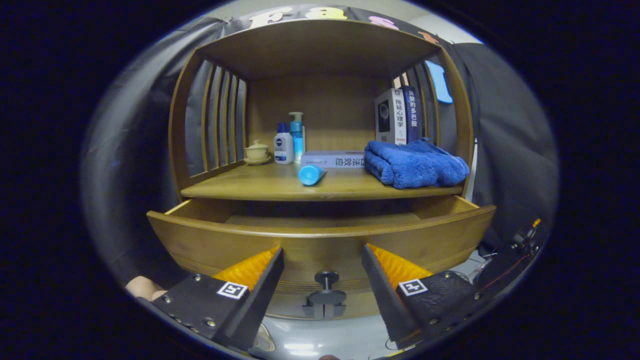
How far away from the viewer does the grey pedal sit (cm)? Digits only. Not in the image.
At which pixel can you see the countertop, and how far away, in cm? (280, 187), 25.0 cm
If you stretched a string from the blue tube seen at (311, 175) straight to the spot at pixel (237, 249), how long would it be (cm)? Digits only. 15.6
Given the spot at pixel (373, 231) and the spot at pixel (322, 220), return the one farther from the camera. spot at pixel (322, 220)
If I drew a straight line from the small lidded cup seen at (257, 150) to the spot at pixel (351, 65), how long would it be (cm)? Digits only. 42.8
